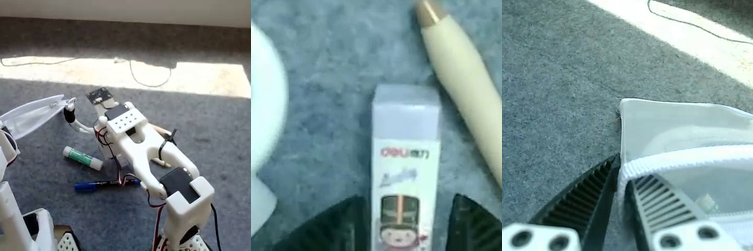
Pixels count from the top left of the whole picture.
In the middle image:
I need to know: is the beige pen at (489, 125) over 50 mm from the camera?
yes
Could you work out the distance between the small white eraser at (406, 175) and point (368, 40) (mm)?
34 mm
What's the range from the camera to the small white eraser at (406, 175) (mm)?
109 mm
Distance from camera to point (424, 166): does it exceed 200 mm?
no
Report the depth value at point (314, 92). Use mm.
119 mm
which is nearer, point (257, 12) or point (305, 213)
point (257, 12)
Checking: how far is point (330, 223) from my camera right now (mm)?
114 mm
